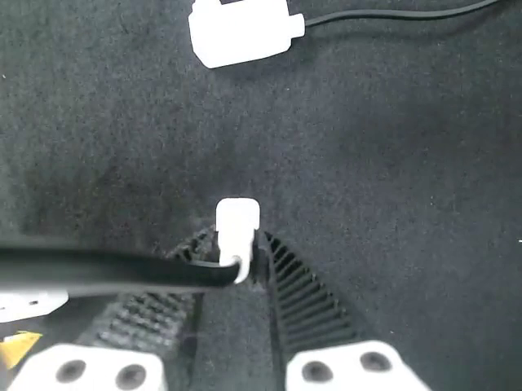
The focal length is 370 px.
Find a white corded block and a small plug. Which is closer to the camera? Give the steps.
White corded block: pixel (241, 37), depth ≈ 18.4 cm
Small plug: pixel (237, 221), depth ≈ 12.4 cm
Depths: 12.4 < 18.4
Closer: small plug
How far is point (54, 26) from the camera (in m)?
0.22
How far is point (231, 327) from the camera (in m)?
0.23
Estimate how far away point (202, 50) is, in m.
0.19
